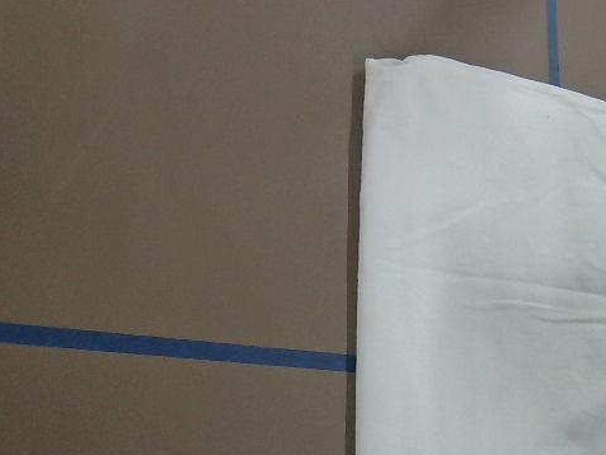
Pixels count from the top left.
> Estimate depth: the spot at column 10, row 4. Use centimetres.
It's 34.6 cm away.
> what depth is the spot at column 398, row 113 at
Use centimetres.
Estimated at 39.7 cm.
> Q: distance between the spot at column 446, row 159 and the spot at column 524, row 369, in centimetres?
Straight line: 14.7 cm.
